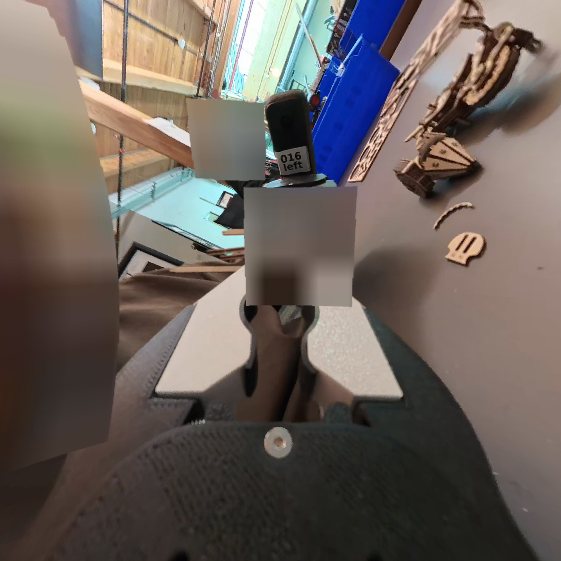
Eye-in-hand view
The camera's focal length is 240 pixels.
Of pixel (x=191, y=252) and pixel (x=379, y=289), which has the smaller depth? Answer: pixel (x=379, y=289)
Of pixel (x=133, y=17) and pixel (x=419, y=64), which has the smaller depth? Answer: pixel (x=419, y=64)
Of pixel (x=521, y=87) and pixel (x=378, y=43), which has the smaller depth? Answer: pixel (x=521, y=87)
what is distance of pixel (x=128, y=176) to the camera
Roughly is fine. Spell it out. Answer: four hundred eighteen centimetres
What's the distance between pixel (x=191, y=252) and pixel (x=128, y=176)? Roughly is fine. Spell it out. Answer: one hundred eighty centimetres
